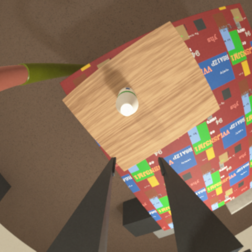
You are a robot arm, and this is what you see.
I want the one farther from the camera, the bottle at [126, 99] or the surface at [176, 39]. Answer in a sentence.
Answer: Measured from the camera, the farther of the bottle at [126, 99] and the surface at [176, 39] is the surface at [176, 39].
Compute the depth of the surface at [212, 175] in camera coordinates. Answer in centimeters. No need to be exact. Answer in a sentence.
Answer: The camera is separated from the surface at [212, 175] by 69 centimeters.
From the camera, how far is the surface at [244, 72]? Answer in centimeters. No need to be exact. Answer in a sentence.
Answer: Looking through the camera, the surface at [244, 72] is about 51 centimeters away.
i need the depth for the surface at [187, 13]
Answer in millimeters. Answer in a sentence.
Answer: From the lens, the surface at [187, 13] is about 1183 millimeters away.
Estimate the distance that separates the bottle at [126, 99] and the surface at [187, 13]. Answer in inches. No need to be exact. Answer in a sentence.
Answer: distance from the bottle at [126, 99] to the surface at [187, 13] is roughly 56 inches
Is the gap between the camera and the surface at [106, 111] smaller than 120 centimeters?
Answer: yep
